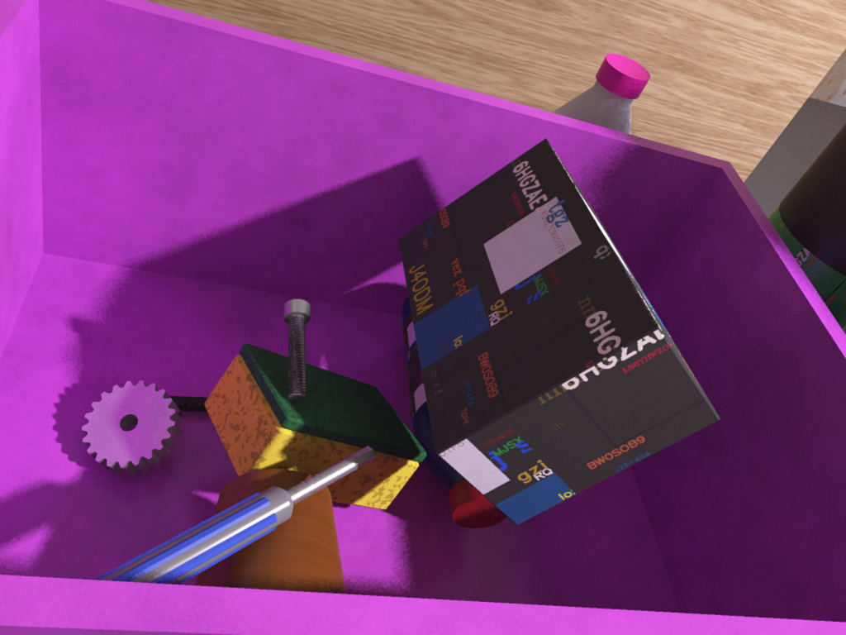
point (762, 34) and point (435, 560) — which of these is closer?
point (435, 560)

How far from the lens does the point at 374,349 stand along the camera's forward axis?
1.579ft

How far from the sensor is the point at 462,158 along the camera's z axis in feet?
1.394

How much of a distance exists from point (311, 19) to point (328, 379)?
51.3cm

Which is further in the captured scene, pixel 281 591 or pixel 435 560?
pixel 435 560

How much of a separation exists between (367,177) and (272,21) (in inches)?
16.29

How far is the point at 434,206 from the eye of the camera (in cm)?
44.8

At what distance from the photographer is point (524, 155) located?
385 mm

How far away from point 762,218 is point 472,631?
320mm

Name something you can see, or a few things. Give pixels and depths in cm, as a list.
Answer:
- gear (118, 422): 36.1 cm
- bolt (297, 349): 33.5 cm

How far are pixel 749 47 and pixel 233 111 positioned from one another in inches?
26.66

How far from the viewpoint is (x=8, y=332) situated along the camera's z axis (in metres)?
0.395

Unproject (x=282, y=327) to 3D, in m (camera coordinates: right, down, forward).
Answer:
(-0.089, 0.006, 0.468)

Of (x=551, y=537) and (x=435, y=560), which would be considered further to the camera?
(x=551, y=537)

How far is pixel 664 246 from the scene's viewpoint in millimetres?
489

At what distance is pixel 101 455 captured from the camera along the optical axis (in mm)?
353

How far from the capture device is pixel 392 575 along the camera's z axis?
37.5 cm

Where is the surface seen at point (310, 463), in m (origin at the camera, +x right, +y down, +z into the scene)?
(-0.051, 0.066, 0.333)
